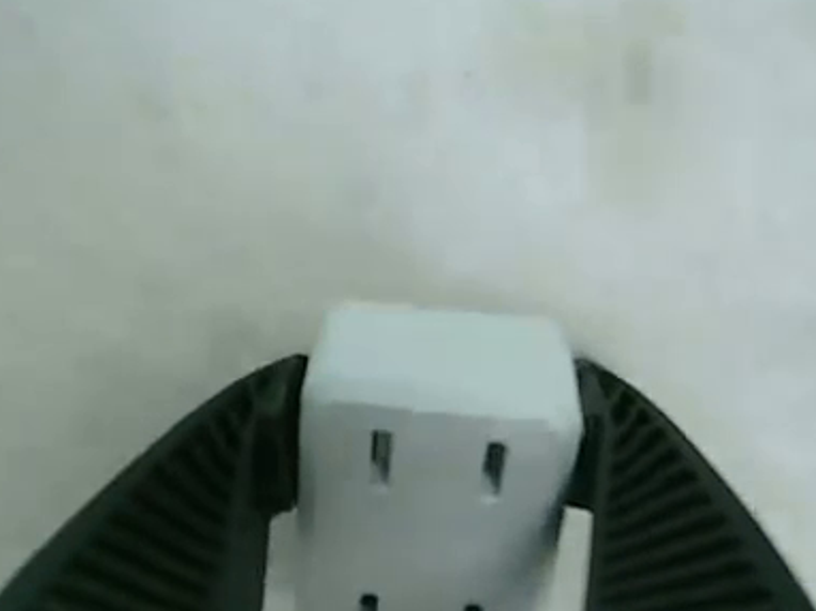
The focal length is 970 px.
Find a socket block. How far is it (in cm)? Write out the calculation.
Position in the image: (430, 488)
Edges: (297, 508), (559, 529)
Span in the image = √((559 - 297)² + (529 - 508)²) = 263 px
Actual span ≈ 3.3 cm
Distance from the camera = focal length × actual span / span in the image = 970 × 3.3 / 263 = 12.2 cm
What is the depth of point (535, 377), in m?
0.119
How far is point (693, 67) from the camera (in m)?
0.119
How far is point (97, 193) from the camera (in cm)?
14.2
